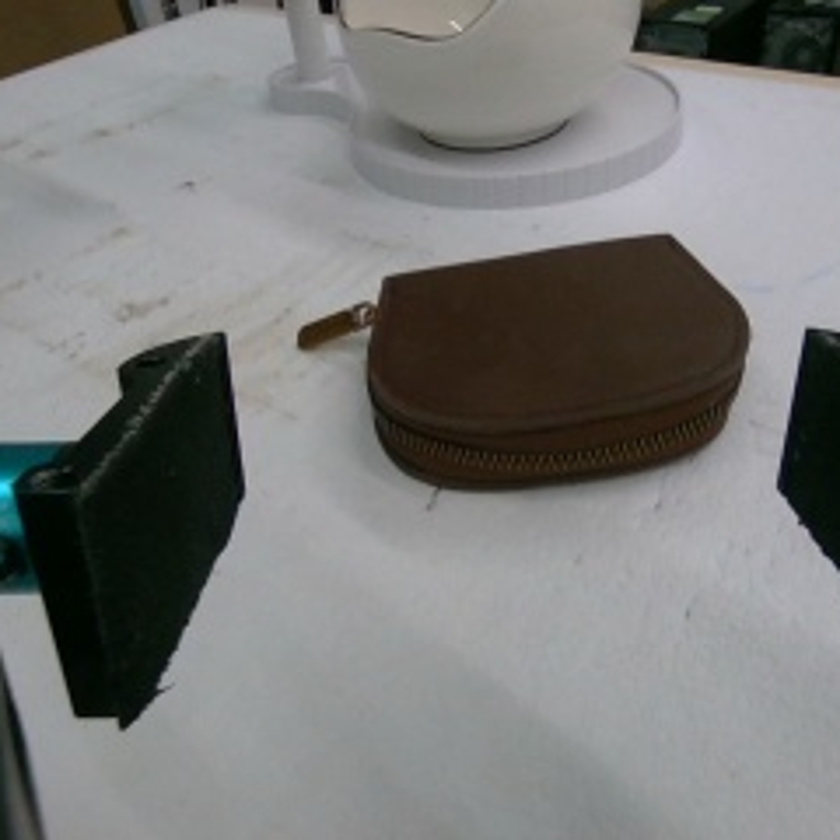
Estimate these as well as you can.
From this photo, how wide is the pouch?
[1] 19.5 cm [2] 5.4 cm [3] 10.3 cm
3
depth from camera for the pouch
[1] 20.6 cm [2] 36.6 cm
1
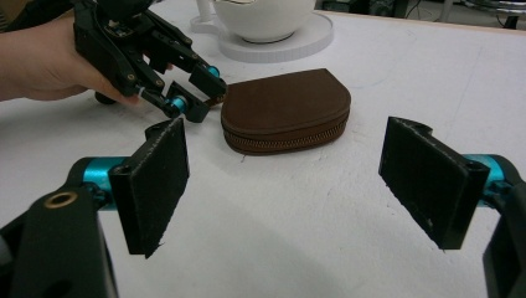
depth from camera for the pouch
[1] 21.1 cm [2] 7.8 cm [3] 4.8 cm [4] 12.9 cm
1
